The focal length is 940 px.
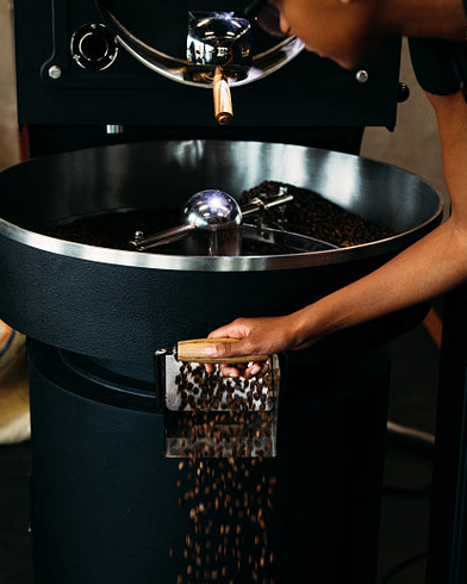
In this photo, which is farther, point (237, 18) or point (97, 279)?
point (237, 18)

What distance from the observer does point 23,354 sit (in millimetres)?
2536

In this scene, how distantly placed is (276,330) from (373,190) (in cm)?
49

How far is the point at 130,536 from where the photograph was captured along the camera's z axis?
1.29 metres

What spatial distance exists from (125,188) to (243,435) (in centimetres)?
60

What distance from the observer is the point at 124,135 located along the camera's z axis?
1.62m

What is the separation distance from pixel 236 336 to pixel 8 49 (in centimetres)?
230

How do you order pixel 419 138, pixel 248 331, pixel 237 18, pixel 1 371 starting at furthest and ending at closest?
pixel 419 138, pixel 1 371, pixel 237 18, pixel 248 331

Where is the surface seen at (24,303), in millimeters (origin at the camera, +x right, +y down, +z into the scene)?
(-274, 15, 1229)

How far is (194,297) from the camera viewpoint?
1141mm

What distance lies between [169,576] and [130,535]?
0.08 metres

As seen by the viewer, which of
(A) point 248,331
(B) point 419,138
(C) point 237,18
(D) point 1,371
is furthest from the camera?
(B) point 419,138

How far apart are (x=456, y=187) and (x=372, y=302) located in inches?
6.9

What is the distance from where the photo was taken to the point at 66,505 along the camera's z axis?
1344 millimetres

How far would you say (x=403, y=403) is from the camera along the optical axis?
8.67ft

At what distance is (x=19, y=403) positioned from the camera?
8.04 ft

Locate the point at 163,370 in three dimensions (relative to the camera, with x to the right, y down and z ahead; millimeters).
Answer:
(-84, 94, 1124)

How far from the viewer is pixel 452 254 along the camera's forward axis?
118 centimetres

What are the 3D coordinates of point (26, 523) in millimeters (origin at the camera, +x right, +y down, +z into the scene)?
(-466, 523, 2112)

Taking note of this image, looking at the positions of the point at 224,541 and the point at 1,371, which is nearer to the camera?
the point at 224,541

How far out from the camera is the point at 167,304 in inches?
45.0

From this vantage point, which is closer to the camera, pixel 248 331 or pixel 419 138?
pixel 248 331

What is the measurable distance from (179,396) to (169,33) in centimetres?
59
